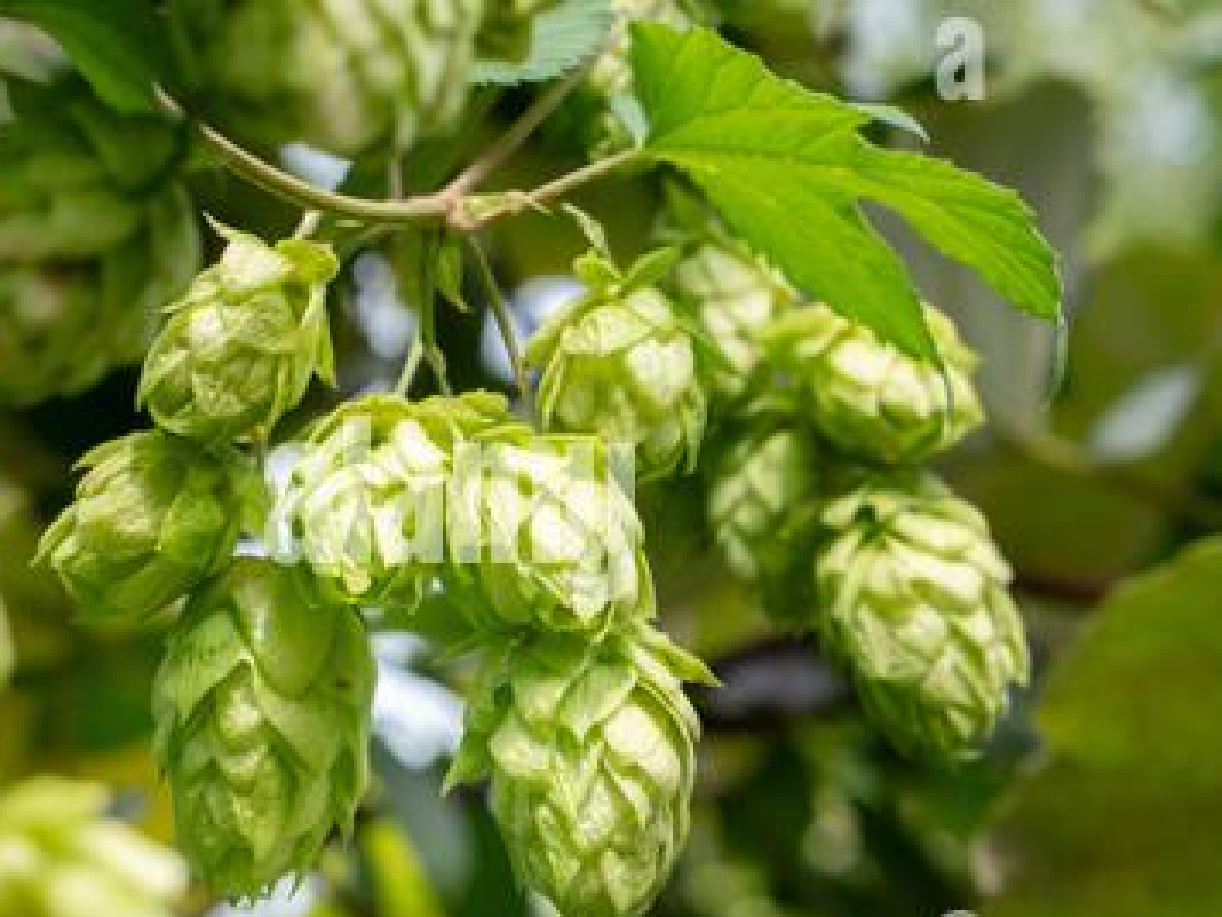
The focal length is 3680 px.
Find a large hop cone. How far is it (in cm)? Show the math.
Location: (262, 726)
Edge pixels: (252, 894), (272, 564)
Apparent size = sqrt((272 - 252)^2 + (894 - 564)^2) = 331 px
True size ≈ 3.8 cm
Distance from the camera = focal length * true size / apparent size = 3680 * 3.8 / 331 = 42.2 cm
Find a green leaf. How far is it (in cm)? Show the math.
Location: (825, 183)
Edge pixels: (633, 66), (1055, 317)
Apparent size = sqrt((1055 - 633)^2 + (317 - 66)^2) = 491 px
True size ≈ 6.0 cm
Distance from the camera = focal length * true size / apparent size = 3680 * 6.0 / 491 = 45.0 cm
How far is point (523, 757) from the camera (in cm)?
42.3
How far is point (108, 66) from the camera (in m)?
0.436
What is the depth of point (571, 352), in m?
0.435
